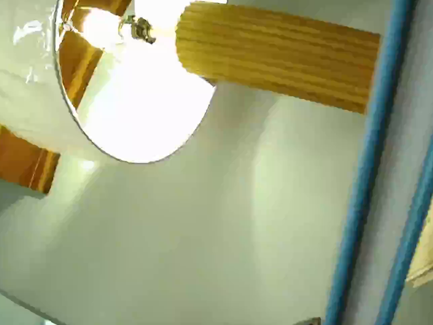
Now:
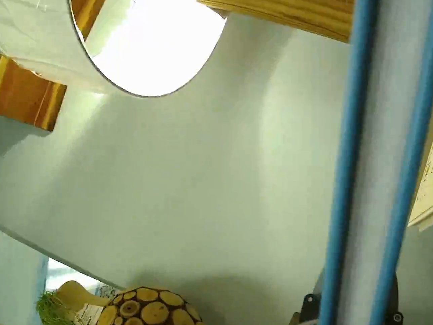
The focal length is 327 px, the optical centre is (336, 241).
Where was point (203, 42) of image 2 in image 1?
[192, 110]
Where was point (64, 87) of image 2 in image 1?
[57, 155]
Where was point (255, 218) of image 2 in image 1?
[251, 274]
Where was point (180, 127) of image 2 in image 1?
[174, 188]
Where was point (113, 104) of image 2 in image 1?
[105, 172]
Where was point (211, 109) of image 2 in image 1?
[205, 170]
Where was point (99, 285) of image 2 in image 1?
out of view
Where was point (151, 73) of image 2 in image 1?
[145, 140]
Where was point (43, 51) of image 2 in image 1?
[36, 122]
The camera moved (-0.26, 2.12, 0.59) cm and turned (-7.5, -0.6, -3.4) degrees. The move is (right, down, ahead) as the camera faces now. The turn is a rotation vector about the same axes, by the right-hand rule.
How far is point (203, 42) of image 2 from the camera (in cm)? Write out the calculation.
Match in image 1: (192, 110)
Lens distortion: too large to triangulate
Depth ~ 65.3 cm
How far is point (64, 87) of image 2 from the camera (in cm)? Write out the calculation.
Match in image 1: (57, 155)
Lens distortion: too large to triangulate
Depth ~ 79.1 cm
